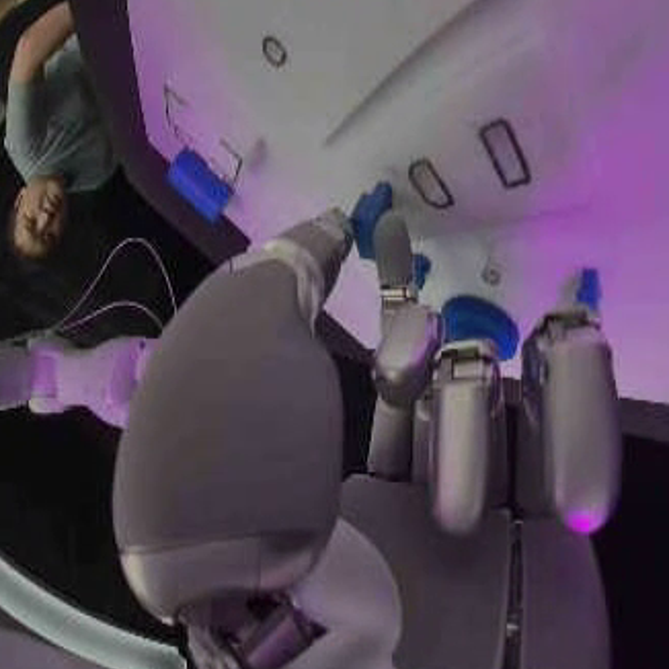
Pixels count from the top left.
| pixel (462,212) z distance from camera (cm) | 11 |
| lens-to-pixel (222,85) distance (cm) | 13 |
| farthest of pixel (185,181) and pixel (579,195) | pixel (185,181) |
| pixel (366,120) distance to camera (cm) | 11 |
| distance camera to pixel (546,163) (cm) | 7 |
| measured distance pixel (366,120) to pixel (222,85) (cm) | 9 |
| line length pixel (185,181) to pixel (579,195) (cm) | 28 |
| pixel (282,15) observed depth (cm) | 8 |
